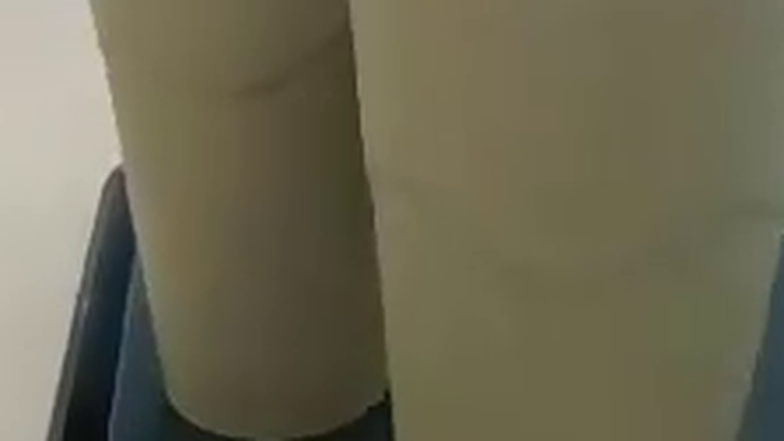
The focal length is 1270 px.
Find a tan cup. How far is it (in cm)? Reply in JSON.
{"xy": [586, 36], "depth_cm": 17.5}
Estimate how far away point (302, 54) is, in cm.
28.1
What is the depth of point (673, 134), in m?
0.184
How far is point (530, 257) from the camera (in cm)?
20.1
